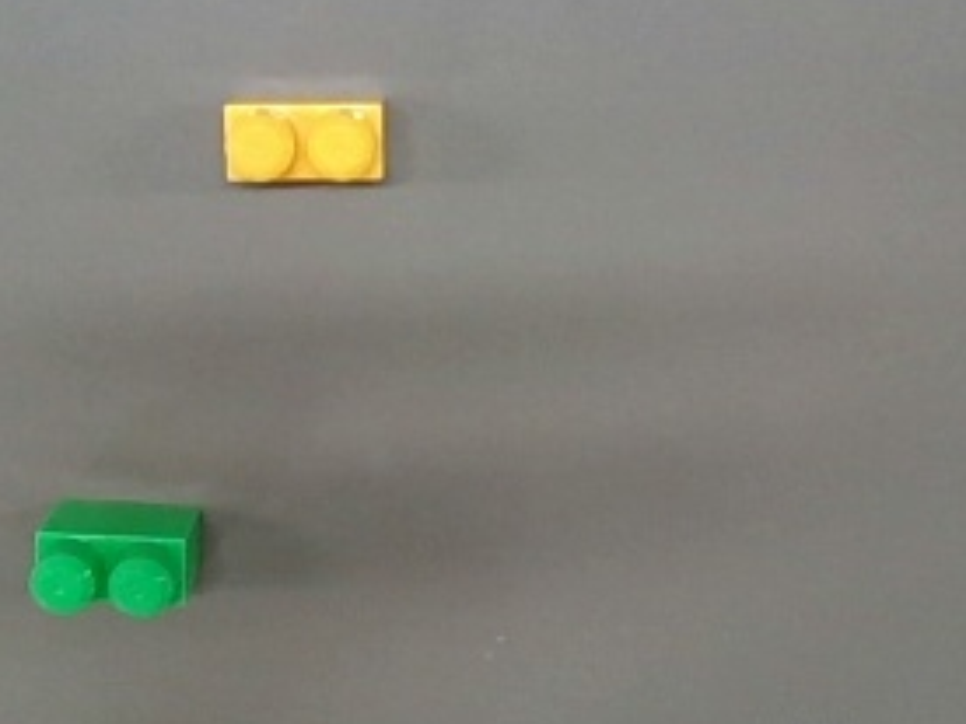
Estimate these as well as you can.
1. Sweeping your gaze up the frame from its lower edge, which would you notice first, the green brick at (99, 547) or the yellow block at (271, 141)?
the green brick
2. If a scanner swept across the photo starting from its left edge, which would it reach first, the yellow block at (271, 141) or the green brick at (99, 547)?
the green brick
3. Suppose someone mistakenly exchanged the positions of the green brick at (99, 547) and the yellow block at (271, 141). Would the yellow block at (271, 141) end up on the right or left of the green brick at (99, 547) from this camera's view?
left
